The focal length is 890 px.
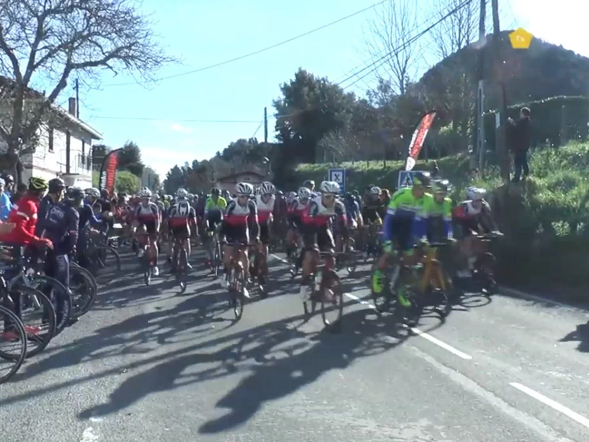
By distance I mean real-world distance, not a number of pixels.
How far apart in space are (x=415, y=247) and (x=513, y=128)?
28.8 ft

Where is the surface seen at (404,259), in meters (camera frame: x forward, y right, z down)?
(12.62, 1.56, 0.55)

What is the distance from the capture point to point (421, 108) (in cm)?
3608

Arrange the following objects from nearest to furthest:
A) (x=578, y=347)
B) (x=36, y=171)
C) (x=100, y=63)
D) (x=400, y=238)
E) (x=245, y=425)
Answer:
1. (x=245, y=425)
2. (x=578, y=347)
3. (x=400, y=238)
4. (x=100, y=63)
5. (x=36, y=171)

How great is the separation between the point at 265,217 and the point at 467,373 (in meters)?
8.47

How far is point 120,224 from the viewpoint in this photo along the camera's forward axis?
23.0m

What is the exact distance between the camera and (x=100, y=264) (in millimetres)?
21126

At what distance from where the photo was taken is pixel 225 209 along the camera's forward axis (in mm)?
15344

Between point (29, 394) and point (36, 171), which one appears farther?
point (36, 171)

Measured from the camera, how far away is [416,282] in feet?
41.8

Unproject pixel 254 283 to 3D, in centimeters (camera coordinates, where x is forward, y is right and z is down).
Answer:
(1519, -69, 107)

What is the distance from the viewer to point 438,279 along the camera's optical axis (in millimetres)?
13204

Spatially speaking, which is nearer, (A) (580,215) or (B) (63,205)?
(B) (63,205)

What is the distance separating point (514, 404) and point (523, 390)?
56cm

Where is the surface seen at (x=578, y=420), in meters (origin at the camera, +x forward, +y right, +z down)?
(7.03, 2.27, 1.59)

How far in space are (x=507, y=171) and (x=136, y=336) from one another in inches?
499

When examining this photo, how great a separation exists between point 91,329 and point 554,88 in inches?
1527

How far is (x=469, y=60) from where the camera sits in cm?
3211

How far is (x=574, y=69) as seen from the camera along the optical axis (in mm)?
45927

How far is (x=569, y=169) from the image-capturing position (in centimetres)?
2162

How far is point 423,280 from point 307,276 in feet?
6.52

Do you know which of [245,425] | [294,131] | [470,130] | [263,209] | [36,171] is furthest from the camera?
[294,131]

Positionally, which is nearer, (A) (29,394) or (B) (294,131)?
(A) (29,394)
